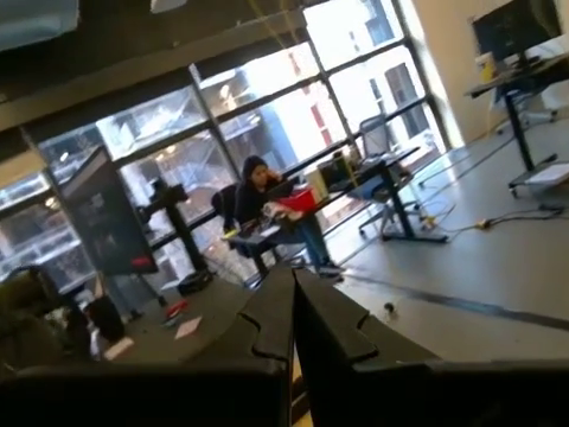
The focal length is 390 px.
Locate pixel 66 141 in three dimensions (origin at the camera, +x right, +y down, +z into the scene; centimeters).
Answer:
(-195.0, -64.2, 332.0)

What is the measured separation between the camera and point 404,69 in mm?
5019

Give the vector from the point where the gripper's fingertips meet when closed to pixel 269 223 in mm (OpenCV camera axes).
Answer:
(-108, 49, 2486)

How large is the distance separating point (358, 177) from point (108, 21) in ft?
8.583

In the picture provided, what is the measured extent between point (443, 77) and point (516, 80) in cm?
223.0

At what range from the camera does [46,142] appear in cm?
324.7

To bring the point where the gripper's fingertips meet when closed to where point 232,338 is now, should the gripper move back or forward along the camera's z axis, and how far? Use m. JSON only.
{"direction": "back", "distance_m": 0.044}

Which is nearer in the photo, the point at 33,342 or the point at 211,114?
the point at 33,342

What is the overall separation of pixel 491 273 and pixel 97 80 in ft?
11.301

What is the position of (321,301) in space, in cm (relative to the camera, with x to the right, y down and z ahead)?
(0.8, 1.9, 8.2)

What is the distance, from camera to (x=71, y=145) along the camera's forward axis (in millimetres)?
3336

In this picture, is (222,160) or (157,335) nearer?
(157,335)

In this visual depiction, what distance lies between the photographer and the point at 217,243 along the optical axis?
3663 mm

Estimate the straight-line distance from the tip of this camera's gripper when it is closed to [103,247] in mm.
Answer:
1141

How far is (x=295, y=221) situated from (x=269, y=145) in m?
1.842

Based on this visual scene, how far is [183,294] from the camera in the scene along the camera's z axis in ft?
4.317

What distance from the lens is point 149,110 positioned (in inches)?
141.93

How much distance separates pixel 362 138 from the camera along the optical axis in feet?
14.911

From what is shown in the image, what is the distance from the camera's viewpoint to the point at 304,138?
4.356 metres

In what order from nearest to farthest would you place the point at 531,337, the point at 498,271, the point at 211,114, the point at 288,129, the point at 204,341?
the point at 204,341, the point at 531,337, the point at 498,271, the point at 211,114, the point at 288,129

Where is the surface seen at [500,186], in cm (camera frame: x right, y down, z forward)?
(198.5, -24.5, 367.1)

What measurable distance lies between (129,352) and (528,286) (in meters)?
2.138

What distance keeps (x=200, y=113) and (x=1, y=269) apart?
2.274 metres

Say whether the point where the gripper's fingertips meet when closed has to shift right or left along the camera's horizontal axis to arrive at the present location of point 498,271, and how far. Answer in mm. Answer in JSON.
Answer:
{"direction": "right", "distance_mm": 1329}

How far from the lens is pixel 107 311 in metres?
1.200

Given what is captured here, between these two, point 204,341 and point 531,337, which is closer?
point 204,341

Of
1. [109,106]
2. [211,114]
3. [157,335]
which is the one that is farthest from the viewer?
[211,114]
